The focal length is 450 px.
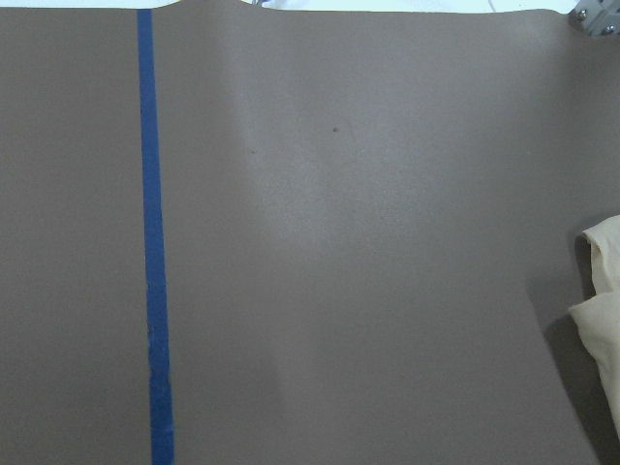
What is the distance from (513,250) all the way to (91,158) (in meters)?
0.267

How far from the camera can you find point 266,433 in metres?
0.220

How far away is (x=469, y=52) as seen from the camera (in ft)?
1.184

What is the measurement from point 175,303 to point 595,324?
0.236 metres

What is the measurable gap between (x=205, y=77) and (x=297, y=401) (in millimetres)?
217

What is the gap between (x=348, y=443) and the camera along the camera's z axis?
22.4 centimetres

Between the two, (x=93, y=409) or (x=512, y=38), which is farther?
(x=512, y=38)

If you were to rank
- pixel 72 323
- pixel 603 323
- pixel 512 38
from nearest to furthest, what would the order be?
pixel 72 323, pixel 603 323, pixel 512 38

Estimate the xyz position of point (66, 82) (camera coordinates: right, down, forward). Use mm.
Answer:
(-156, -97, 286)

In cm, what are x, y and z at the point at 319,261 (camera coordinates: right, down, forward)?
(0.5, 1.5, 26.4)

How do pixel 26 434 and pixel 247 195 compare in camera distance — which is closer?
pixel 26 434

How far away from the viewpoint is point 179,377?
8.85 inches

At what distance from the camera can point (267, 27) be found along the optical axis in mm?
336

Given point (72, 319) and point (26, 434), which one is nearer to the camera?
point (26, 434)

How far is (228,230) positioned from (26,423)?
134 mm

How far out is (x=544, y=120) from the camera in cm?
34.3

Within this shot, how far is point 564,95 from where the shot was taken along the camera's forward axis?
0.358 metres

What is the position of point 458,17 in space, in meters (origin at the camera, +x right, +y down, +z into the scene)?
(0.124, -0.182, 0.376)

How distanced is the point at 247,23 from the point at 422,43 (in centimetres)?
13.8

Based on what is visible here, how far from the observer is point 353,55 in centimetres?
33.8

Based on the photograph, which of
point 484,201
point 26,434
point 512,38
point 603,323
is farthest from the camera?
point 512,38

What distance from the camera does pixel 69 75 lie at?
289 millimetres

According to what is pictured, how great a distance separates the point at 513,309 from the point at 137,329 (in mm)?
215
